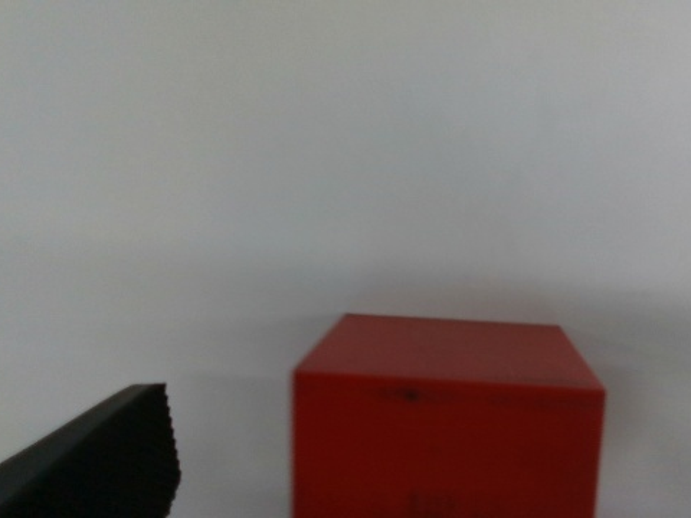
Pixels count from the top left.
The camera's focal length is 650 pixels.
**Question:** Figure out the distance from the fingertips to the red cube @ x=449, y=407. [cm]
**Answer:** 1.2 cm

